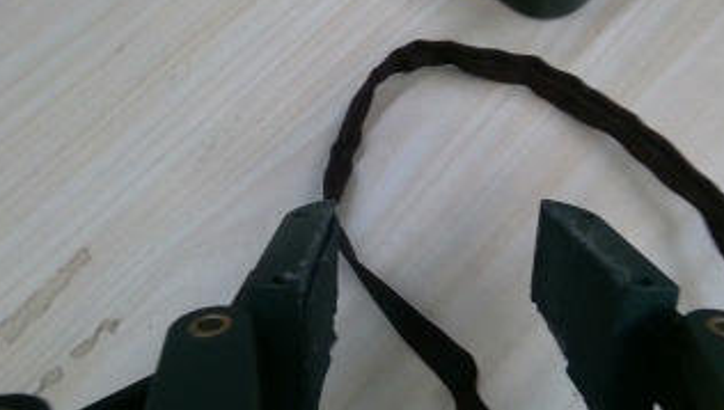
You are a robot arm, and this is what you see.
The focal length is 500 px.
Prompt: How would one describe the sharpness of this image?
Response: Somewhat soft, with limited fine detail.

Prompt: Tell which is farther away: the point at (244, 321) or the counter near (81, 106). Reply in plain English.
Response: The counter near (81, 106).

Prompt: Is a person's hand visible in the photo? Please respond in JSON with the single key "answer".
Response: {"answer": "no"}

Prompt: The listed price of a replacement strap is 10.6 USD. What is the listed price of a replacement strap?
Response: The listed price of a replacement strap is 10.6 USD.

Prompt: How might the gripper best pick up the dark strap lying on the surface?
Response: Pinch it gently between both jaws.

